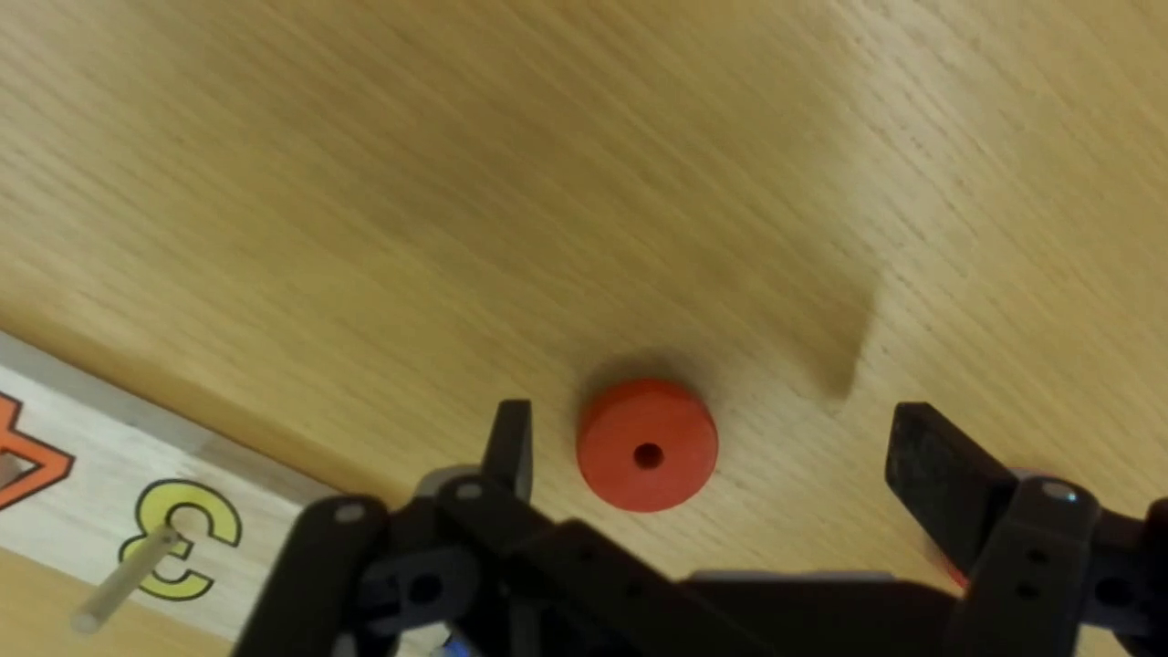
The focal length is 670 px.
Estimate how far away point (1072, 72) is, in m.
0.15
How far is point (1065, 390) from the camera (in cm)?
17.7
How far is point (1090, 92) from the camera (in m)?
0.15
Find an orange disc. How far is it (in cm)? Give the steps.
Position in the image: (646, 441)
Opposite edges: (577, 445), (717, 445)
Size in the image = 717 − 577 = 140 px
Real size ≈ 3.6 cm
Depth = focal length × real size / size in the image = 670 × 3.6 / 140 = 17.2 cm
